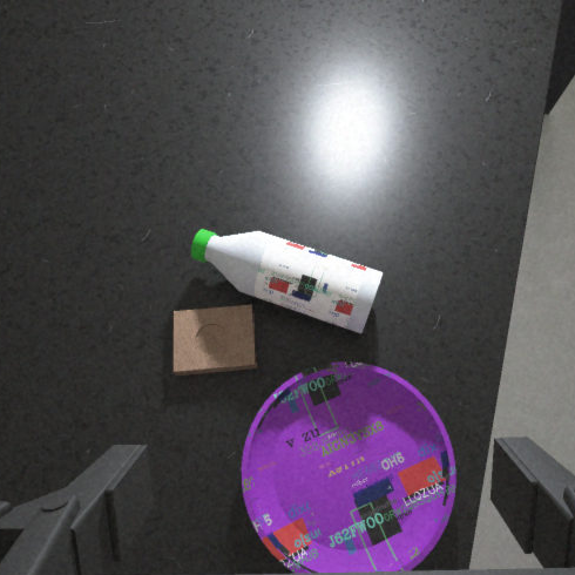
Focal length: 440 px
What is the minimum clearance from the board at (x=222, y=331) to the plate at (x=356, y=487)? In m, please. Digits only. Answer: 0.034
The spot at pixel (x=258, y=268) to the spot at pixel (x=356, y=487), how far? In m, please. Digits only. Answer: 0.209
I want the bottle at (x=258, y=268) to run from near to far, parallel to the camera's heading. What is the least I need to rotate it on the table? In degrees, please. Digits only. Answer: 65
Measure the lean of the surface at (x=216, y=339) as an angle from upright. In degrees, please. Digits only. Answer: 90
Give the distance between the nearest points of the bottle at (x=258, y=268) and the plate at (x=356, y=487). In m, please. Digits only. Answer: 0.027
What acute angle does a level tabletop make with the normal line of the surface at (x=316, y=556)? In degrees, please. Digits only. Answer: 57
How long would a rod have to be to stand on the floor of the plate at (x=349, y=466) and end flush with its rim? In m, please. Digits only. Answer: 0.017
